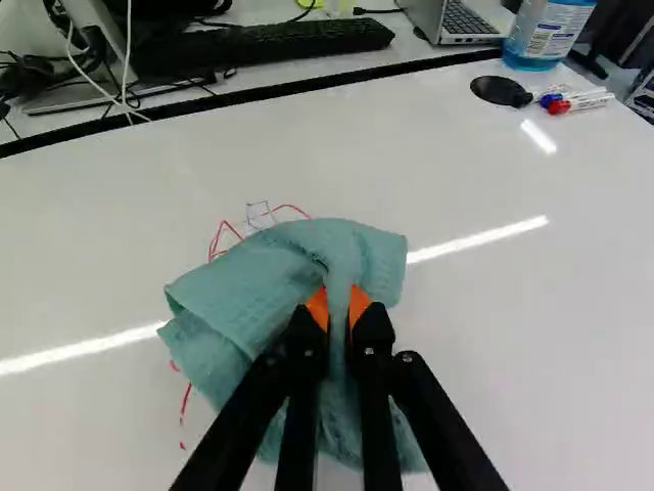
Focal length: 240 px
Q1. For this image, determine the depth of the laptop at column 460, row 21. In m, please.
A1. The estimated depth of the laptop at column 460, row 21 from the camera is 0.462 m.

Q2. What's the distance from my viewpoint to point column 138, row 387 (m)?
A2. Measured from the camera, point column 138, row 387 is 0.184 m away.

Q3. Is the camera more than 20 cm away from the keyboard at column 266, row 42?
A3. yes

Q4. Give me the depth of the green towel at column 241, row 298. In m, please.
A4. Seen from the camera, the green towel at column 241, row 298 lies at a depth of 0.180 m.

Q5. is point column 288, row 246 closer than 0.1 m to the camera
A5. no

